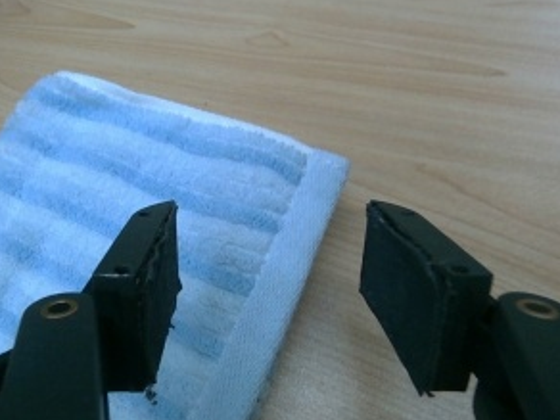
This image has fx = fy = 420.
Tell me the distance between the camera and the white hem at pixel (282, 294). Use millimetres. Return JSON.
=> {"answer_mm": 107}
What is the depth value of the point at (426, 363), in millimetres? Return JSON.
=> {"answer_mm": 78}
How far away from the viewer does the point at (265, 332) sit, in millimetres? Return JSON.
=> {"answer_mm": 103}
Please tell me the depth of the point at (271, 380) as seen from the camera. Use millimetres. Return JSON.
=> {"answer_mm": 117}
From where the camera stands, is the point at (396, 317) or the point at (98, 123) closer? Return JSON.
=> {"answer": "point at (396, 317)"}
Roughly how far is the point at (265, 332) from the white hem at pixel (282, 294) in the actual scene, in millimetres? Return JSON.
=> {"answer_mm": 11}
